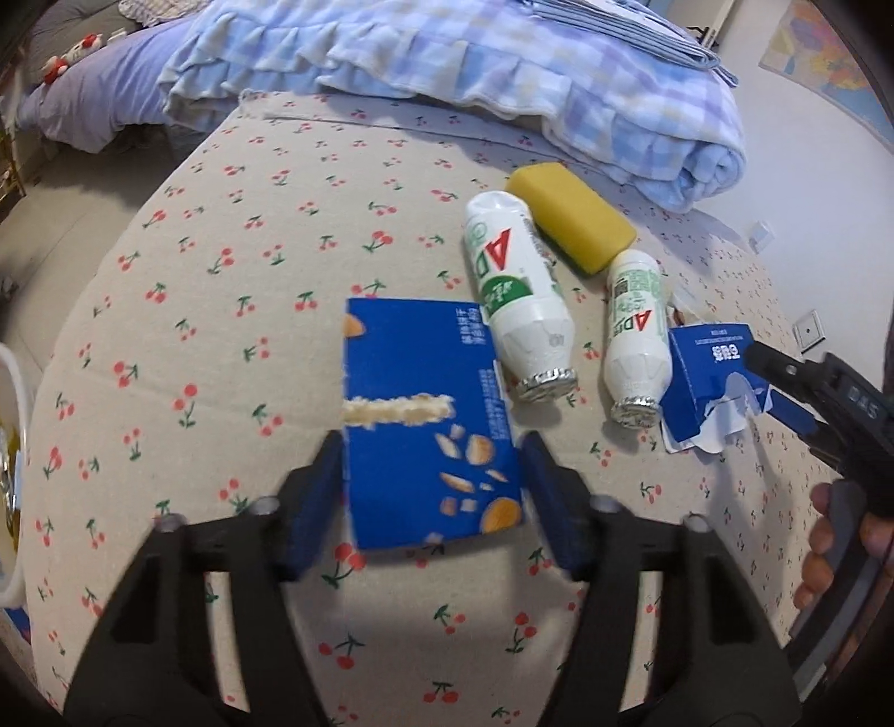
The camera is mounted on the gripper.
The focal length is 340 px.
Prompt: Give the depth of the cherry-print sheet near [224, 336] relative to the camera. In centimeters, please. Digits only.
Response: 13.3

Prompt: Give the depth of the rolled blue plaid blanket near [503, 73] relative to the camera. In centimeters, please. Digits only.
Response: 20.0

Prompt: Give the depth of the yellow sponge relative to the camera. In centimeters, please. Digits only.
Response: 19.0

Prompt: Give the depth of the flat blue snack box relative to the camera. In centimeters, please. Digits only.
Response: 11.5

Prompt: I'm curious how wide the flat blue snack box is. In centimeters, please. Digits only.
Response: 5.7

